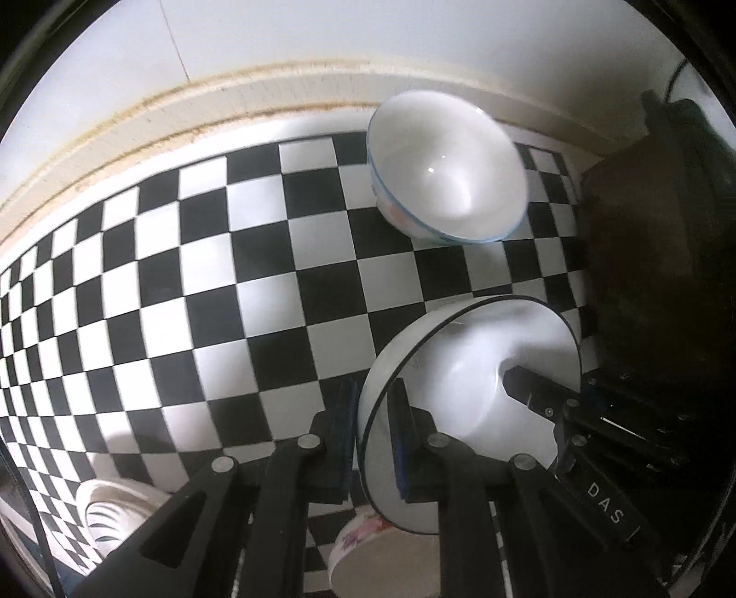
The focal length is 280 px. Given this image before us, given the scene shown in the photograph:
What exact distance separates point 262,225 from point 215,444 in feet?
0.570

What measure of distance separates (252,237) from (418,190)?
142 millimetres

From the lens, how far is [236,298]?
0.632 feet

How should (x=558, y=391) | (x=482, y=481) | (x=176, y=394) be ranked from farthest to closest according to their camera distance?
(x=176, y=394)
(x=558, y=391)
(x=482, y=481)

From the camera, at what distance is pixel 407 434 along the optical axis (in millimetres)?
82

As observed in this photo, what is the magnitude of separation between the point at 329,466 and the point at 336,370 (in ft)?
0.436

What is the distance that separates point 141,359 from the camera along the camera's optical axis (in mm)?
172

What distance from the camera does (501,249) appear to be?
241 mm

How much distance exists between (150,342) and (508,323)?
251mm

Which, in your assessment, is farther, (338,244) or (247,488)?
(338,244)

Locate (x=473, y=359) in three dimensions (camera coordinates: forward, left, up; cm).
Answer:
(16.0, -6.0, -2.8)

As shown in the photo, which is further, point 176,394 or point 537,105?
point 537,105

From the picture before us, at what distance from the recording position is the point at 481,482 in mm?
57

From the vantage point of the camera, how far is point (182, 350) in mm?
181

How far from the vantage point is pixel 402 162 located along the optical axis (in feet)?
0.740

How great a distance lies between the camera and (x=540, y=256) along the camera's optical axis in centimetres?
25.0

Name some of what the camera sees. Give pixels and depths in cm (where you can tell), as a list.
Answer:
- ribbed white plate [120,511]
- floral bowl [364,548]
- black-and-white checkered cloth [193,285]: 18.6 cm
- beige ledge [184,115]: 17.1 cm

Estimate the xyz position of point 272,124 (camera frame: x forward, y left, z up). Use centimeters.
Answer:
(20.5, 8.9, 16.9)
